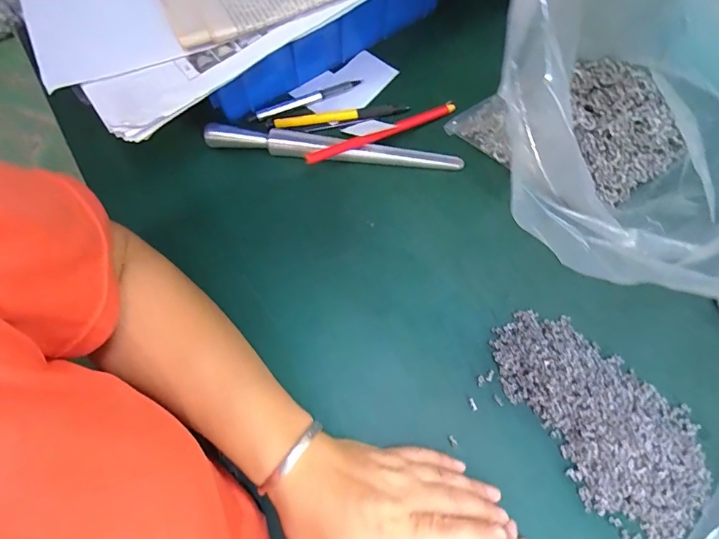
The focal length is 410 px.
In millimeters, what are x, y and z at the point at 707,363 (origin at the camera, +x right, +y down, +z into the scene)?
(286, 77, 335)

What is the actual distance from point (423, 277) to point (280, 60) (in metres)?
0.25

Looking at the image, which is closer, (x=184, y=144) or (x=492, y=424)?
(x=492, y=424)

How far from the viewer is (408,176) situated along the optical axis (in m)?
0.39

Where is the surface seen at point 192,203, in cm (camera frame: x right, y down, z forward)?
(-15.3, -6.1, 37.4)

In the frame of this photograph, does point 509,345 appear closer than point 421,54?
Yes

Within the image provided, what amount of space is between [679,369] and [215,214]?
0.41 metres

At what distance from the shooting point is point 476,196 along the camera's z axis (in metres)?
0.38

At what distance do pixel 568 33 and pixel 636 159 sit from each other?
210mm

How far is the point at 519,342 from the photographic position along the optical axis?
1.095 ft

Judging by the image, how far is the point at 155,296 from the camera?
27.8 centimetres

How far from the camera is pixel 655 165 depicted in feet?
1.26

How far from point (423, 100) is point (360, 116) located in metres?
0.08

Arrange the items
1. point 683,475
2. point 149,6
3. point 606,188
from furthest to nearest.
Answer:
1. point 149,6
2. point 606,188
3. point 683,475

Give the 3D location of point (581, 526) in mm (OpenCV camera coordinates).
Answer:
(163, 188, 299)

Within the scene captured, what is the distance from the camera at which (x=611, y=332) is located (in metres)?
0.34

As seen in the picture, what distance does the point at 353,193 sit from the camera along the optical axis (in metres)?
0.39

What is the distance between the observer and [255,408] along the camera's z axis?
27.5 centimetres

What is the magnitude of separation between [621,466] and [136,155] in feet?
1.74

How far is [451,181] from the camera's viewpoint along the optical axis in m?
0.39

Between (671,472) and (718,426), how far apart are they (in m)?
0.06

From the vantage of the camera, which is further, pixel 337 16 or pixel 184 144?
pixel 184 144

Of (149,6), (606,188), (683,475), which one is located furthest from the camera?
(149,6)
